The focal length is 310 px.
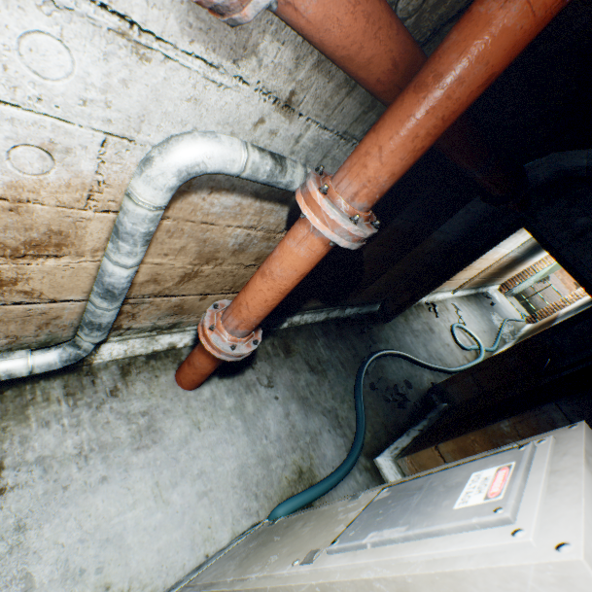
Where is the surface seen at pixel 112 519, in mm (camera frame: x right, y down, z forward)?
(-983, 1195, 1689)

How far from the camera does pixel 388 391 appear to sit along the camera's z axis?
380 centimetres

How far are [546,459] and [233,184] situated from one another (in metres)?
1.46

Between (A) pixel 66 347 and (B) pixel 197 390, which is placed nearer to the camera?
(A) pixel 66 347

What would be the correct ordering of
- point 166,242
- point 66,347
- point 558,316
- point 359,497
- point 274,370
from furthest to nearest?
point 558,316, point 274,370, point 66,347, point 166,242, point 359,497

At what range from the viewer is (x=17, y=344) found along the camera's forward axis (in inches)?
66.7

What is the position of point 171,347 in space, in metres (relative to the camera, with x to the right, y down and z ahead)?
(-0.96, 0.40, 2.42)

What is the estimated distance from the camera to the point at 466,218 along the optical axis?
3.38 m

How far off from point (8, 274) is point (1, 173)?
20.2 inches

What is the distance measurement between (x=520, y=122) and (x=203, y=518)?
3217 millimetres

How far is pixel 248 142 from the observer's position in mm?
1168

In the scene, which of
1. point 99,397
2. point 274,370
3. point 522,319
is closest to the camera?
point 99,397

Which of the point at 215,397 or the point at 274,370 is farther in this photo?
the point at 274,370

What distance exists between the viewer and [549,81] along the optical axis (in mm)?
1613

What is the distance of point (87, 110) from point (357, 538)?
1476 millimetres

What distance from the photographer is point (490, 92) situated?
1637 millimetres

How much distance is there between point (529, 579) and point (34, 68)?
1.52 metres

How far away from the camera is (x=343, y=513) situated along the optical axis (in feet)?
3.94

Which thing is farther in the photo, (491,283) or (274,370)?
(491,283)

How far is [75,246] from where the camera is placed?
52.4 inches

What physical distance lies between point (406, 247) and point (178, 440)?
2726 mm

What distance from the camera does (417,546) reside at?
70 cm

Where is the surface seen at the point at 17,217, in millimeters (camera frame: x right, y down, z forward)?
(-988, -280, 1113)
